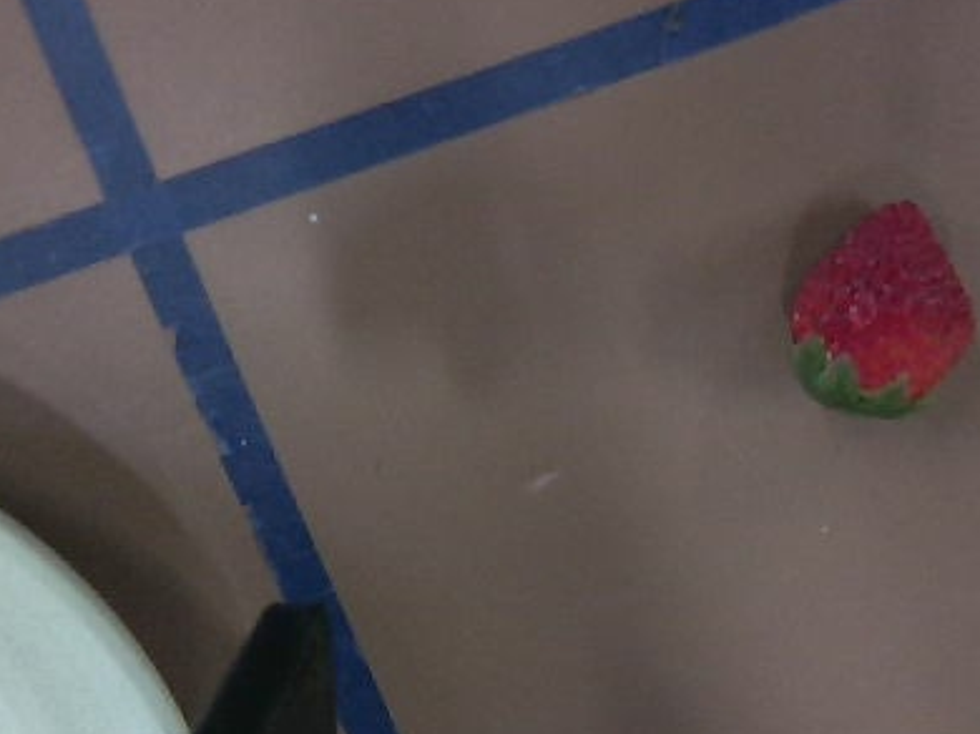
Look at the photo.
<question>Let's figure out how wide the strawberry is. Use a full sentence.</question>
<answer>The width of the strawberry is 3.4 cm.</answer>
